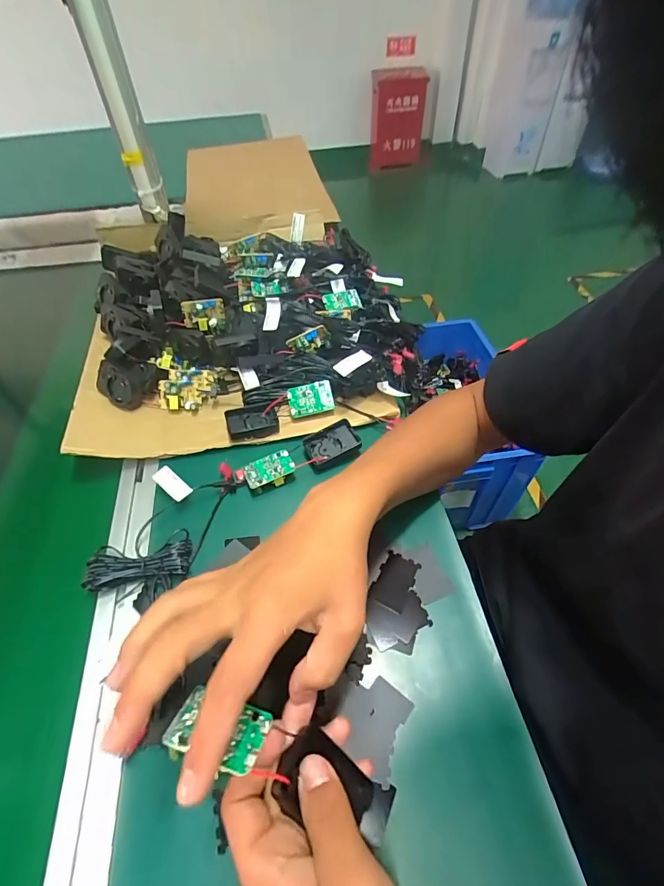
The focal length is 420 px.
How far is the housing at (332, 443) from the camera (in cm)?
47.7
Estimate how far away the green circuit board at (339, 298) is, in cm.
59.0
